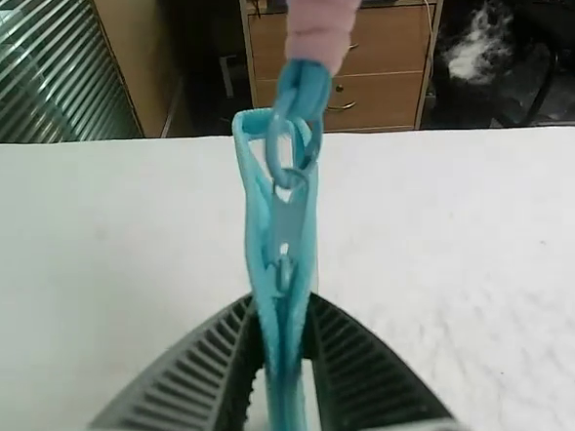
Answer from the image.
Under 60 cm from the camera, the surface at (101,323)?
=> yes
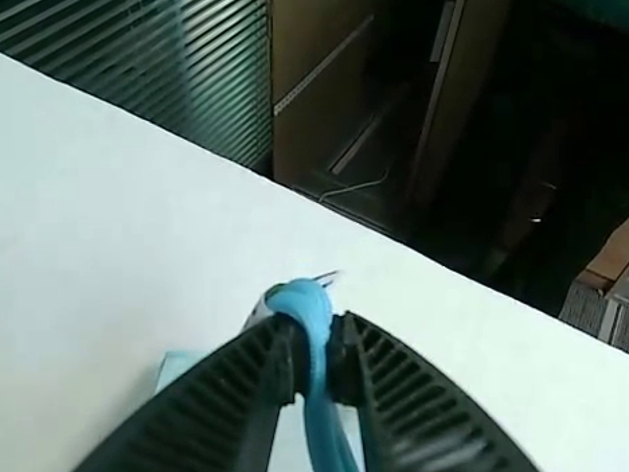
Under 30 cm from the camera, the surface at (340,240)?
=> no
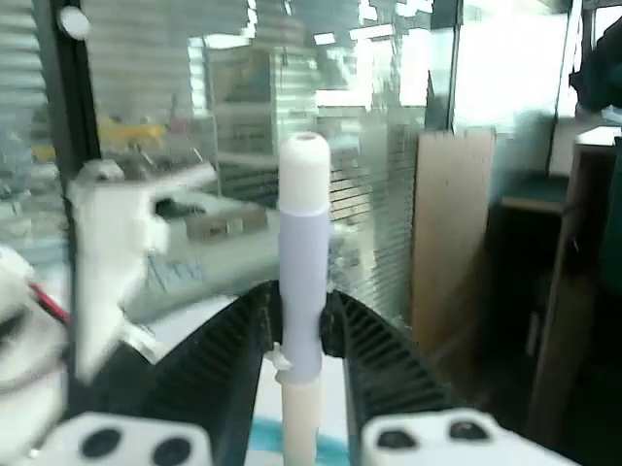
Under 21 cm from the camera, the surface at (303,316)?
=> yes
